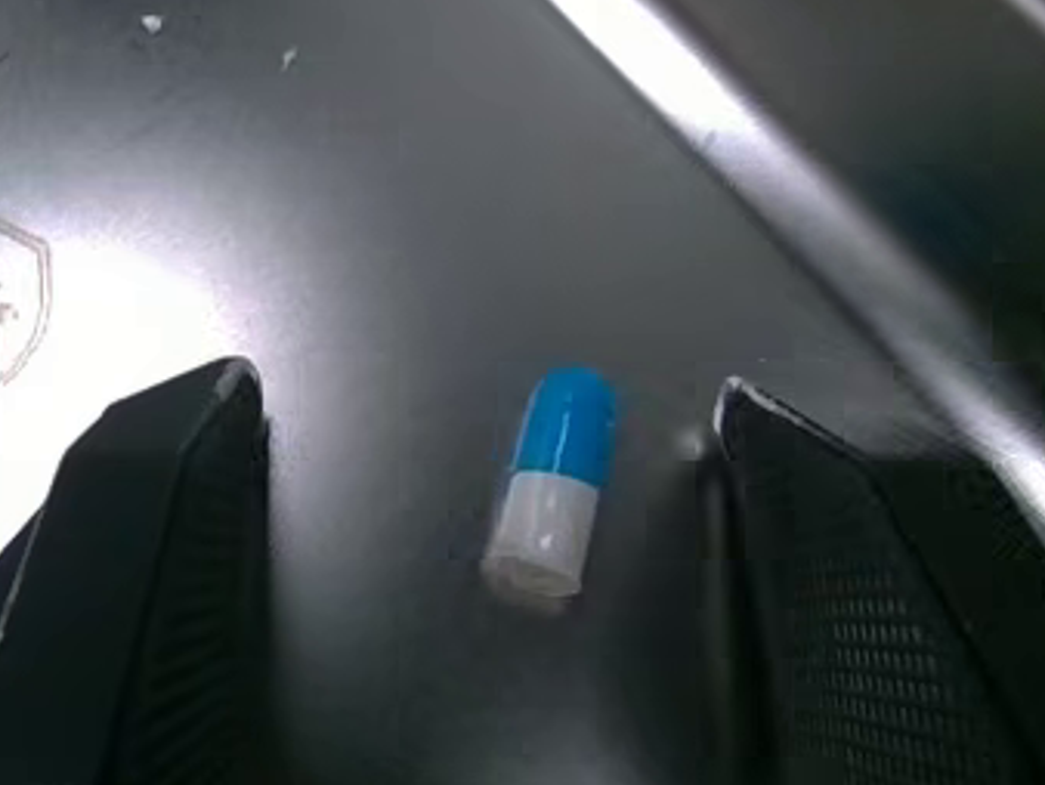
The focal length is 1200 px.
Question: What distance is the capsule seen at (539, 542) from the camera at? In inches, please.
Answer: ~4.0 inches.

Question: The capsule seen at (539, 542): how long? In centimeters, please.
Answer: ~2.0 centimeters.

